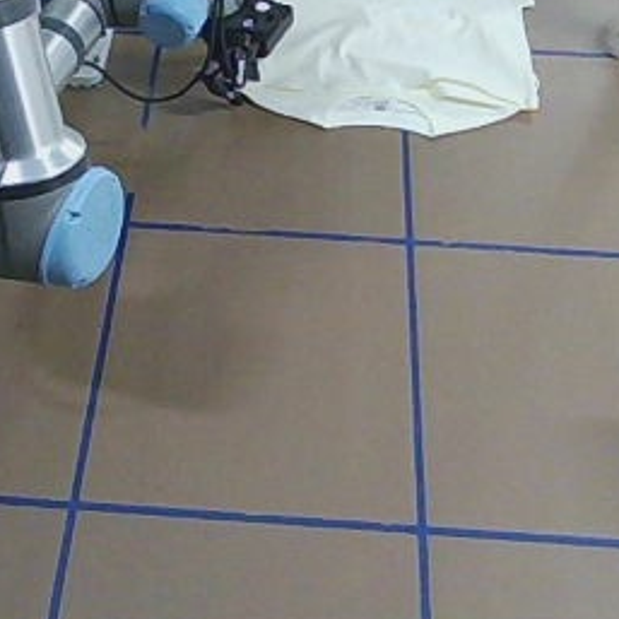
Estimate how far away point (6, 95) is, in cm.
74.9
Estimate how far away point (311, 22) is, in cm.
146.7
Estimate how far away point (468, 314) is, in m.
1.169
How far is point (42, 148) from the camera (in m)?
0.787
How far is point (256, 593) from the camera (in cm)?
96.7
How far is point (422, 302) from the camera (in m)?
1.181
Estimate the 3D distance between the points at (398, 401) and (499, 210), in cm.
34.4
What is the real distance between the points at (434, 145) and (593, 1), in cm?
45.3
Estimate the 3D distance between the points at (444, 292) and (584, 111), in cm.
42.4
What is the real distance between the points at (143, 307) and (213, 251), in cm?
12.7
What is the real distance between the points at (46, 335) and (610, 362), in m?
0.722
